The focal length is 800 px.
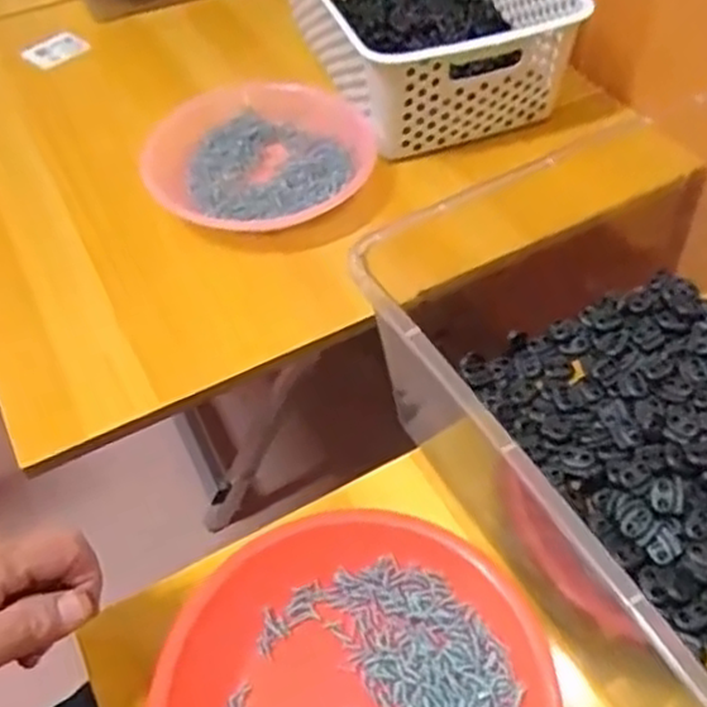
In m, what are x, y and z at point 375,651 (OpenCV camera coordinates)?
(0.012, 0.159, 0.436)

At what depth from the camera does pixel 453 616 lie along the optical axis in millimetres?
441

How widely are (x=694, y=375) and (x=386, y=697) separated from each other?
286mm

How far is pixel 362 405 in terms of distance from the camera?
936 mm

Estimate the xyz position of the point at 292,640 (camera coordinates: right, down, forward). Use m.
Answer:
(-0.033, 0.155, 0.445)

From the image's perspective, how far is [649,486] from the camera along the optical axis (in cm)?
47.2

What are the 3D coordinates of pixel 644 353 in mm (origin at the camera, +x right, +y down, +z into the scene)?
(199, 0, 542)

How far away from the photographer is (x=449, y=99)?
0.657 m

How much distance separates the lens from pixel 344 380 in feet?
2.985

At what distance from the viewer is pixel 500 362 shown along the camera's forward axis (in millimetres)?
547

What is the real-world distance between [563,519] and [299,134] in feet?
1.664

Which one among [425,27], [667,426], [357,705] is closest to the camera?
[357,705]

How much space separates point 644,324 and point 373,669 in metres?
0.298

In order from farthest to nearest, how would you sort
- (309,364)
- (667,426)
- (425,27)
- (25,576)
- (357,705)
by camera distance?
1. (309,364)
2. (425,27)
3. (667,426)
4. (357,705)
5. (25,576)

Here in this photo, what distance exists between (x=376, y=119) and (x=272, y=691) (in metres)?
0.457

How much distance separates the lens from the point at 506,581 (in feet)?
1.457

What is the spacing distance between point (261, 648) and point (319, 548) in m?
0.060

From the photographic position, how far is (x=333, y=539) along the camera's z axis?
0.460 meters

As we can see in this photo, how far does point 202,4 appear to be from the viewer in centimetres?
87.3

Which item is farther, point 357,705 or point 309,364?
point 309,364

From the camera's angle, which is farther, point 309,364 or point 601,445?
point 309,364

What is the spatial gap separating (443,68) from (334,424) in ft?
1.490

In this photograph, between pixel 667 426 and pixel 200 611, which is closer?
pixel 200 611
